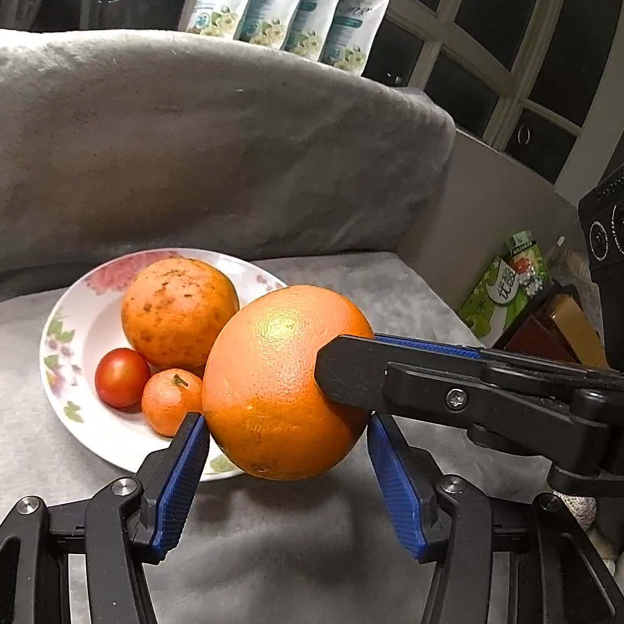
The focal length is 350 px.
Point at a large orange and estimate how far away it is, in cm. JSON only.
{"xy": [268, 412], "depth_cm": 9.9}
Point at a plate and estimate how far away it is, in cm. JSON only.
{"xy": [84, 328], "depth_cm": 19.4}
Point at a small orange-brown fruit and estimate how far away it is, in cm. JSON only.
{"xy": [175, 311], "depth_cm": 17.5}
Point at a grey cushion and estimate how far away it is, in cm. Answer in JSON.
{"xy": [14, 153], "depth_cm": 14.3}
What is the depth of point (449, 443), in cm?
22.1
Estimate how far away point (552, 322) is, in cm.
55.6
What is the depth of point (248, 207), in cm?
28.4
